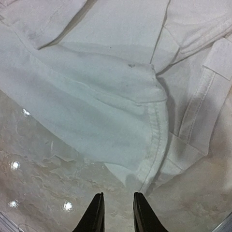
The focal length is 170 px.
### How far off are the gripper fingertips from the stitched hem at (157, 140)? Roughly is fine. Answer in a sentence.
I estimate 58 millimetres.

